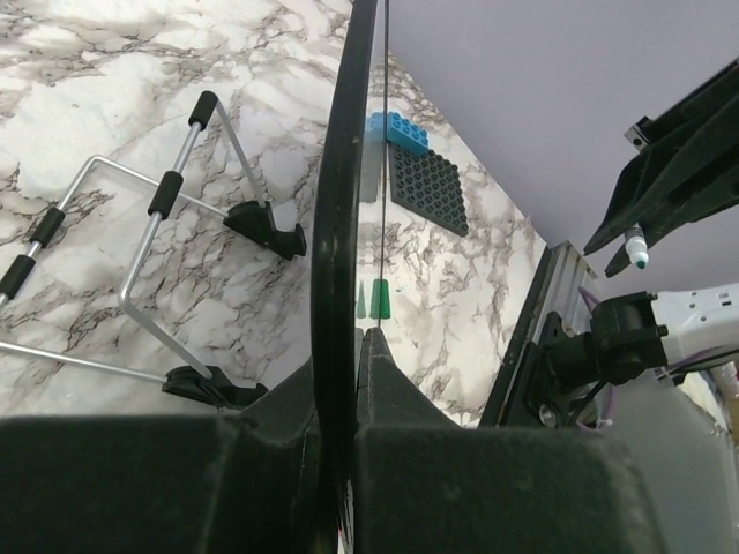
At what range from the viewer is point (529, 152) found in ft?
2.497

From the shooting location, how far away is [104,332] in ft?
0.952

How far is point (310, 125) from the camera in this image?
1.699 feet

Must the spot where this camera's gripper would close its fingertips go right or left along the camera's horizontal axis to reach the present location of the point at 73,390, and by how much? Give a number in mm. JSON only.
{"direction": "left", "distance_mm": 171}

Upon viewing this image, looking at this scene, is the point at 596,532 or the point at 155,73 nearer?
the point at 596,532

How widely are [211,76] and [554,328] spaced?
0.546m

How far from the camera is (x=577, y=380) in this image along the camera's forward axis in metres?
0.569

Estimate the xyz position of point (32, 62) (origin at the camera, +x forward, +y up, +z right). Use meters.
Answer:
(0.340, 0.167, -0.258)

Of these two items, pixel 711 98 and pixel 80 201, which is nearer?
pixel 711 98

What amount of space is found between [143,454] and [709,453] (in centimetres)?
105.6

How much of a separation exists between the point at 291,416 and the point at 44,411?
24.9cm

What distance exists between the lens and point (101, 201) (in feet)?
1.071

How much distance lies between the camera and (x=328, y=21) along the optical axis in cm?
64.9

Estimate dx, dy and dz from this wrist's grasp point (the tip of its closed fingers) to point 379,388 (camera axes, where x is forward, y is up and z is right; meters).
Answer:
(-0.054, -0.004, 0.008)

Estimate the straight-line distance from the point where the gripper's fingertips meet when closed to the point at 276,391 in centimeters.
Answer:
5.8

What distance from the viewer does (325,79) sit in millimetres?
579

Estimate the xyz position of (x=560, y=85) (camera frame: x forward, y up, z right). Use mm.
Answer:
(689, 302, 289)

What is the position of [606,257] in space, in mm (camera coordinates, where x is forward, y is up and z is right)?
(810, 44, 422)

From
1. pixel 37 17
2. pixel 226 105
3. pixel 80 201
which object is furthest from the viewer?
pixel 226 105

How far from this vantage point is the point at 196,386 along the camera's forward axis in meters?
0.285

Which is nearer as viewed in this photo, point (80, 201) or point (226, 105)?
point (80, 201)

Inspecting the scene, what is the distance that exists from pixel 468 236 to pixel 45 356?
503 millimetres

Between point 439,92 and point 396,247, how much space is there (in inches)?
15.33

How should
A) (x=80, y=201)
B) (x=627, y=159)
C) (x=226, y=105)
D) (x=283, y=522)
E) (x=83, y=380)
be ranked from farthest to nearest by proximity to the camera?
1. (x=627, y=159)
2. (x=226, y=105)
3. (x=80, y=201)
4. (x=83, y=380)
5. (x=283, y=522)

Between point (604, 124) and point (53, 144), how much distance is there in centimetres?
70.8

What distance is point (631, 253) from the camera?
0.237 meters

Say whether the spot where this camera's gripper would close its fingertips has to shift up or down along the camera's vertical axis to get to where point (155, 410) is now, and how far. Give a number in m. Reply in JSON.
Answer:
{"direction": "down", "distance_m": 0.063}
